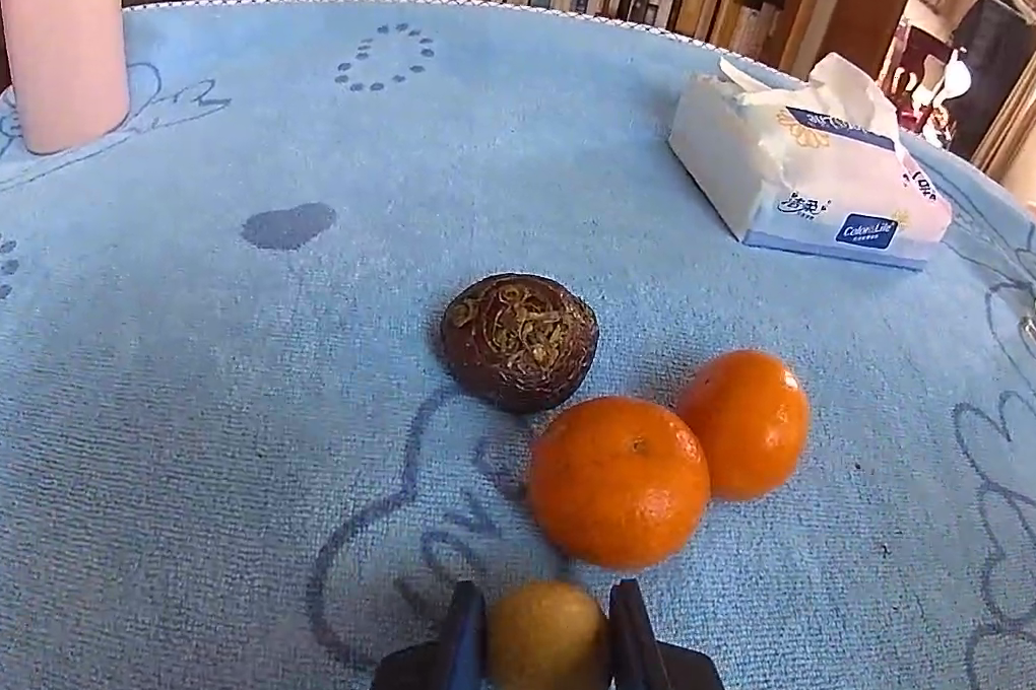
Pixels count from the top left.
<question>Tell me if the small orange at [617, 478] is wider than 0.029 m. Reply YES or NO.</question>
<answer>YES</answer>
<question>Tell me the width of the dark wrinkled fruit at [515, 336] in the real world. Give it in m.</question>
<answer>about 0.041 m</answer>
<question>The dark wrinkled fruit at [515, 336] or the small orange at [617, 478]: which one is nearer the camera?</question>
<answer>the small orange</answer>
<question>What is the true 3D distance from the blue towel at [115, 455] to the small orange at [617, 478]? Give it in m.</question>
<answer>about 0.121 m</answer>
